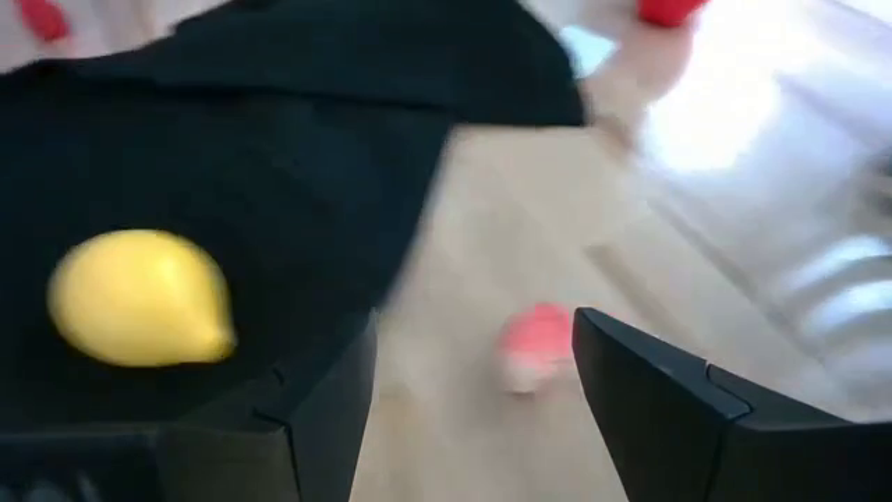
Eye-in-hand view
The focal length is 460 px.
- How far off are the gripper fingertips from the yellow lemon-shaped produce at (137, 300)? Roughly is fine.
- 4 inches
